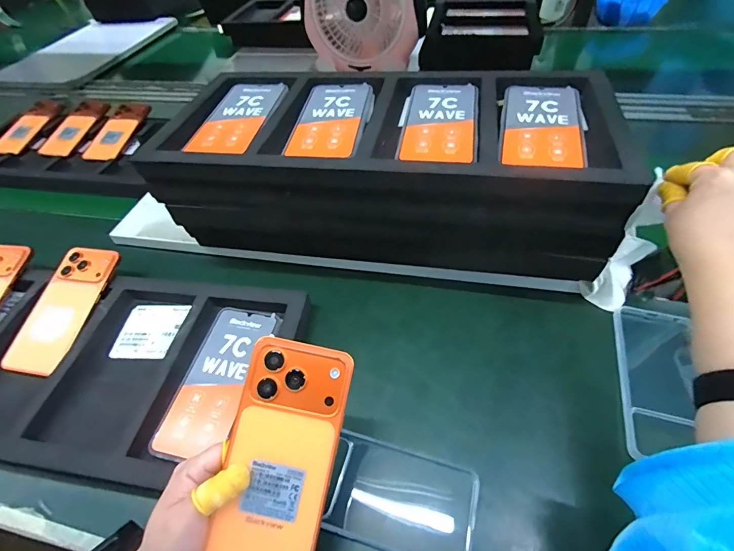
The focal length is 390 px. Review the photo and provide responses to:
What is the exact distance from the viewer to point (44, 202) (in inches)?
25.95

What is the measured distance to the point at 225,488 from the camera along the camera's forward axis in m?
0.257

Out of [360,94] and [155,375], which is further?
[360,94]

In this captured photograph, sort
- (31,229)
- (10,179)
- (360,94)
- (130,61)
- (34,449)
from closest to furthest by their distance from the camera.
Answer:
(34,449), (360,94), (31,229), (10,179), (130,61)

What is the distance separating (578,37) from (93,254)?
4.125ft

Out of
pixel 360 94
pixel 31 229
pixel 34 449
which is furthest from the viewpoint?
pixel 31 229

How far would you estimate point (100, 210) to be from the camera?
0.647m

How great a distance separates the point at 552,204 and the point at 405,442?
10.14 inches

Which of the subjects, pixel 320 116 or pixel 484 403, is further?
pixel 320 116

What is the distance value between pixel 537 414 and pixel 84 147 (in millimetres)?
903

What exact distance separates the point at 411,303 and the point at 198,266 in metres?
0.292

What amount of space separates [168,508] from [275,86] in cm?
47.0

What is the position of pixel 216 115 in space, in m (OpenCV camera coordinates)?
(-0.182, -0.194, 0.467)

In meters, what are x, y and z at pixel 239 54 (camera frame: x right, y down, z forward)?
(-0.338, -0.585, 1.023)

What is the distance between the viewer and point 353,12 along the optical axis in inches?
29.02

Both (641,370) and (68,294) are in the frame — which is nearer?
(641,370)

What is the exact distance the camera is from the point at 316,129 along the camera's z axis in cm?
42.4

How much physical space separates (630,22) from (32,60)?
1.634 metres

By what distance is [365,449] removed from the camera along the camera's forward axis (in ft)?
1.193

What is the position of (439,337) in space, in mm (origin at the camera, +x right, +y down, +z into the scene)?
(80, 68, 425)

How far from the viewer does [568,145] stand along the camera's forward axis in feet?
1.202

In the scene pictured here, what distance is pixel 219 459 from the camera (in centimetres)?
28.0

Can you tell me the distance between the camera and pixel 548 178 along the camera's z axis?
0.329 m
